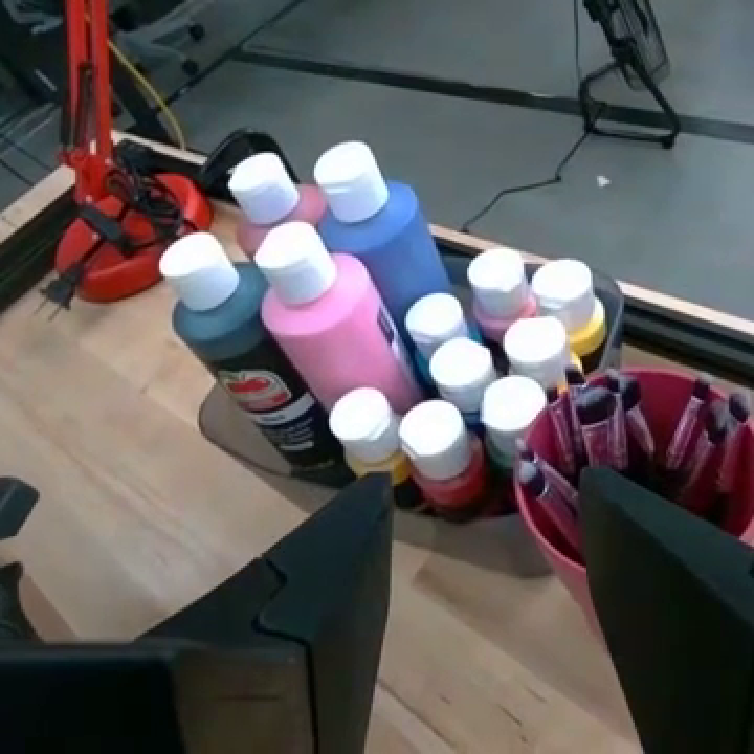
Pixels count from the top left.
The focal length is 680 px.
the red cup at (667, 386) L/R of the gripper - right
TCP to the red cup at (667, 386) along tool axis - 12 cm
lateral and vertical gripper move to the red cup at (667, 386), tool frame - right 7 cm, down 3 cm
